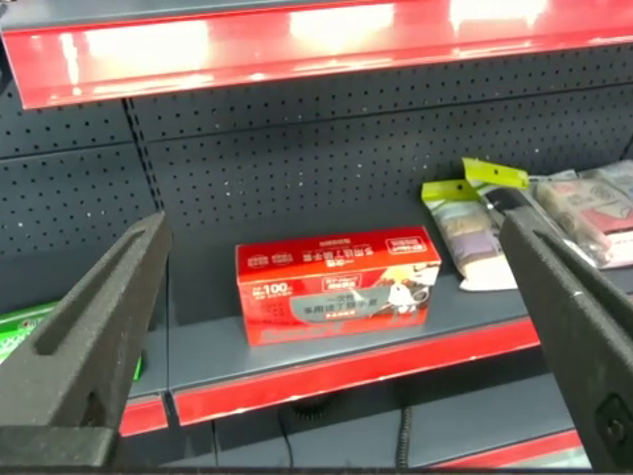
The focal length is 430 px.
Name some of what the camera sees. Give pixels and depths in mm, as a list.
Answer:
- red box [338, 285]: 510 mm

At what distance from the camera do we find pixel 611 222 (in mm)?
682

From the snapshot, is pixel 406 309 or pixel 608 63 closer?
pixel 406 309

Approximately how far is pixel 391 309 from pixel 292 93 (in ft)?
1.11

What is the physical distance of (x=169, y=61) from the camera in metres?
0.25

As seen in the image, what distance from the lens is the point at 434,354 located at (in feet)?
1.92

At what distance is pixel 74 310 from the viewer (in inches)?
3.53

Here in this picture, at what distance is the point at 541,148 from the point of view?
31.00 inches

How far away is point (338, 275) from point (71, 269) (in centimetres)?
45.2

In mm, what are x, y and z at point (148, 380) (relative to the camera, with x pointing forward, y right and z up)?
(530, -209, -178)

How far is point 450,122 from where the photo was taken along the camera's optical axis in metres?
0.72

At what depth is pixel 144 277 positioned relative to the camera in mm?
112

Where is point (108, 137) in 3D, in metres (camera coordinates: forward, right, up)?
(0.614, -0.298, 0.143)

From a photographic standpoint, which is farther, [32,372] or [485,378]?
[485,378]

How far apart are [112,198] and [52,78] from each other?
47.1 centimetres

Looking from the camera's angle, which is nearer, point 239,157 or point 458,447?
point 239,157

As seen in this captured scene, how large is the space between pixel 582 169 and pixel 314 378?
2.148 feet

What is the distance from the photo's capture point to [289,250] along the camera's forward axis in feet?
1.73
